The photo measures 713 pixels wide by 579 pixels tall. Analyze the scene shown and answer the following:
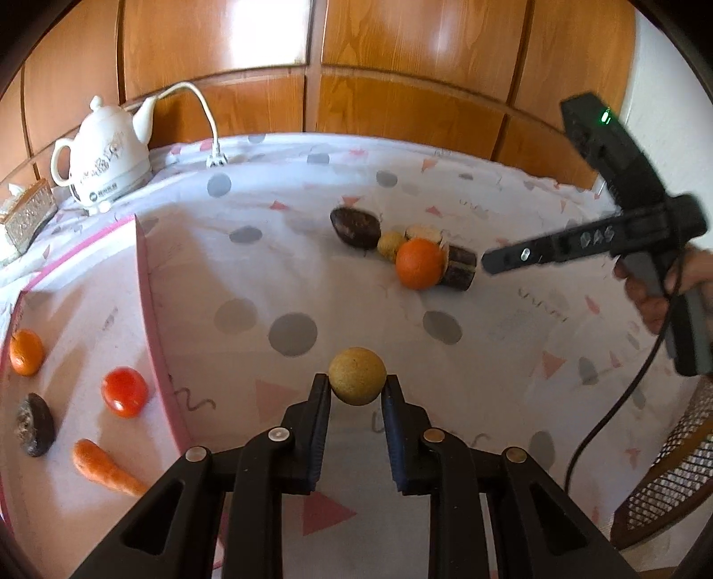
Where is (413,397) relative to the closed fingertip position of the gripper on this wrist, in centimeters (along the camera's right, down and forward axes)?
(3.5, 1.5, 1.9)

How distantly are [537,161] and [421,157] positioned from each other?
1.191ft

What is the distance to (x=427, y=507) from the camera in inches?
4.22

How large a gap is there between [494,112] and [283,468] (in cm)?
62.4

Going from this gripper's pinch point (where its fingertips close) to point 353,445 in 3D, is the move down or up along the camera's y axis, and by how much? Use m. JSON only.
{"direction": "down", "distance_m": 0.034}

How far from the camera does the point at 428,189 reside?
0.355 m

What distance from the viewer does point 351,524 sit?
10.0 centimetres

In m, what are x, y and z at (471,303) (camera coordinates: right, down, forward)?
(0.097, -0.006, 0.212)

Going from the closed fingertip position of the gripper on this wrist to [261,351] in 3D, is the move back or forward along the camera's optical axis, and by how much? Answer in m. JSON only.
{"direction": "forward", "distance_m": 0.028}

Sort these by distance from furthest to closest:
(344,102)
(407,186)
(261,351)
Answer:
(344,102) > (407,186) > (261,351)

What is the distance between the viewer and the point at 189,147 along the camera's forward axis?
36.3 cm

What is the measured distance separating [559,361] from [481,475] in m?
0.179

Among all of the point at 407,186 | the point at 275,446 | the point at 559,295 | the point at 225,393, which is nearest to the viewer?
the point at 275,446

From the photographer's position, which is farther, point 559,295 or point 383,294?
point 559,295

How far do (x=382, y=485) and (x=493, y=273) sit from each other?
0.522 ft

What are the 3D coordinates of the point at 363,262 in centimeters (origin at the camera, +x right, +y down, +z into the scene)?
(0.8, -3.9, 22.6)

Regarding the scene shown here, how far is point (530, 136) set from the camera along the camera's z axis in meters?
0.417

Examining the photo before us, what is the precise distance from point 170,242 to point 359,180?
247mm

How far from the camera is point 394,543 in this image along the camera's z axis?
94 mm

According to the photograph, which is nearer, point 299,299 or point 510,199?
point 299,299

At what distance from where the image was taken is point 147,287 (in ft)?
0.542

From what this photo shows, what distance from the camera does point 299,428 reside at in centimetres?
7.8

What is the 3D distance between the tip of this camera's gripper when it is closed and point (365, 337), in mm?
48

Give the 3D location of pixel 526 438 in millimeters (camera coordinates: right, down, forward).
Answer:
(109, 81, 133)

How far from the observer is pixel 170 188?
261 mm

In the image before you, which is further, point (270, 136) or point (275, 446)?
point (270, 136)
